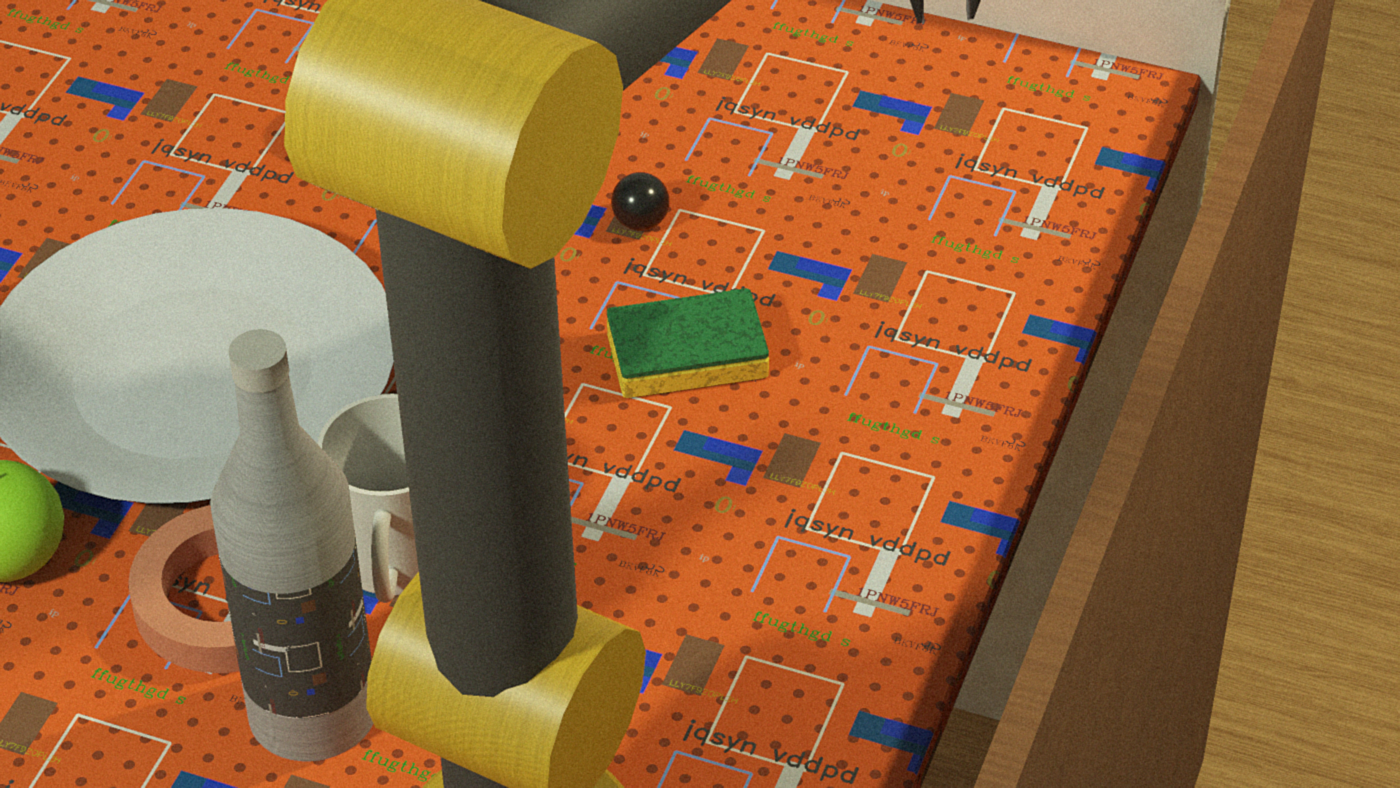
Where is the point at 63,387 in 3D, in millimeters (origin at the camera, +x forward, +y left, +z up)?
(2042, 411, 4)

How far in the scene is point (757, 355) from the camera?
203.2 cm

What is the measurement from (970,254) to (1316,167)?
4.354 feet

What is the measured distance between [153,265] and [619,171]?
327 millimetres

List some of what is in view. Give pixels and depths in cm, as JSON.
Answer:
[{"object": "plate", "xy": [160, 340], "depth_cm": 207.4}, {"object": "ball", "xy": [640, 201], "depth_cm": 212.1}]

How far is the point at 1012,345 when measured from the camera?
207.0 centimetres

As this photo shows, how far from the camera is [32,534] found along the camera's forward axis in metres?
1.896

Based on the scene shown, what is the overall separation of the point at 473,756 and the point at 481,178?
1.360ft

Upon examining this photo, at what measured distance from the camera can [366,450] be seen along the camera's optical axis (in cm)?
194.3

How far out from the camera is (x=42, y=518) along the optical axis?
1.901 meters

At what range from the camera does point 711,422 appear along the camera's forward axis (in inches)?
79.67

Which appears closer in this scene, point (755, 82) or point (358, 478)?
point (358, 478)

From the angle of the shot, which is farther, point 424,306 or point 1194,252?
point 1194,252

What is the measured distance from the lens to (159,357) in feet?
6.768

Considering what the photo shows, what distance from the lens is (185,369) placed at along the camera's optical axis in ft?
6.742

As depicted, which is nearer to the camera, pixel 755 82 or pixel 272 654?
pixel 272 654

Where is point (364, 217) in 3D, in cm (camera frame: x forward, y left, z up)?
(216.1, 22.9, 12.1)

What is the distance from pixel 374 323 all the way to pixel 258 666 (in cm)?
34.3
